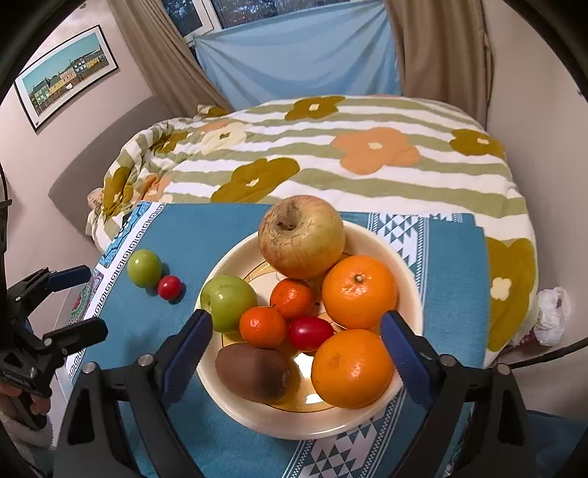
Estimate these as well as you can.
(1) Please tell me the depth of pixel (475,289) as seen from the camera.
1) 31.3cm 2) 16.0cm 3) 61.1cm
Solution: 2) 16.0cm
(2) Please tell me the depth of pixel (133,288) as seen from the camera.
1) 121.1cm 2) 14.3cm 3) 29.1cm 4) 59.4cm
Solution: 3) 29.1cm
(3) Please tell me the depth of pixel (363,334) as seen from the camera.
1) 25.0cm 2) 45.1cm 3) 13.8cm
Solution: 3) 13.8cm
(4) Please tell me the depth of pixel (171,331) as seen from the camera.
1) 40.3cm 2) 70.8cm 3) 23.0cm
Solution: 3) 23.0cm
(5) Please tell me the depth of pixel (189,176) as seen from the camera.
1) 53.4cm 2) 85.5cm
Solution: 2) 85.5cm
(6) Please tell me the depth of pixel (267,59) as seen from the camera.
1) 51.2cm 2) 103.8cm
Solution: 2) 103.8cm
